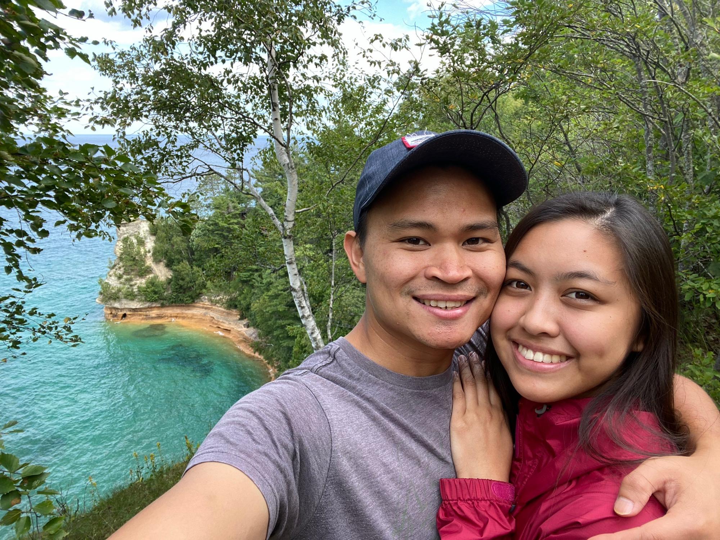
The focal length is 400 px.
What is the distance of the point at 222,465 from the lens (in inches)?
37.2

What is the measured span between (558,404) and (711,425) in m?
0.57

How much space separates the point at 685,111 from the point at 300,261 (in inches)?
554

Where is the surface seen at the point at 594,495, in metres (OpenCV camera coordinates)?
(0.64, 0.62, 1.10)

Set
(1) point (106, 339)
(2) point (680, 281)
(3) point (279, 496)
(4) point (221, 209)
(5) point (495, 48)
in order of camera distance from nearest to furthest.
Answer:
(3) point (279, 496), (2) point (680, 281), (5) point (495, 48), (4) point (221, 209), (1) point (106, 339)

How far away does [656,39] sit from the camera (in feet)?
15.1

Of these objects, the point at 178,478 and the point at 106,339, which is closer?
the point at 178,478

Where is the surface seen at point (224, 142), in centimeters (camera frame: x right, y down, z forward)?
(-319, -300, 941)

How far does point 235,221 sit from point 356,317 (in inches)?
354

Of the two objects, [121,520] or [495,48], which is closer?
[495,48]

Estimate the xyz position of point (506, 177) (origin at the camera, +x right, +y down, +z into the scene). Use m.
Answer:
(0.56, -0.35, 1.53)

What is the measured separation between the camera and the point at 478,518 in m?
1.20

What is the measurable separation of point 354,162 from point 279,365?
18326mm

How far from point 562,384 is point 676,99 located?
457 cm

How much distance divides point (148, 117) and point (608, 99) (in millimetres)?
8252

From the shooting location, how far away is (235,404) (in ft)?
3.90

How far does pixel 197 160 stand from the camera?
9.03 metres

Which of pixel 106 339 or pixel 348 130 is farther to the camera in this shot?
pixel 106 339

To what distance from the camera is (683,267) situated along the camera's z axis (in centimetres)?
417

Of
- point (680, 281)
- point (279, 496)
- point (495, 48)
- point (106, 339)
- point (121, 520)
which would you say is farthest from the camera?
point (106, 339)

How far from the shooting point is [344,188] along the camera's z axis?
10.7 metres

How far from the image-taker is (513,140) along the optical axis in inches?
283

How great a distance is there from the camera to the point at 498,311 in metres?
1.55
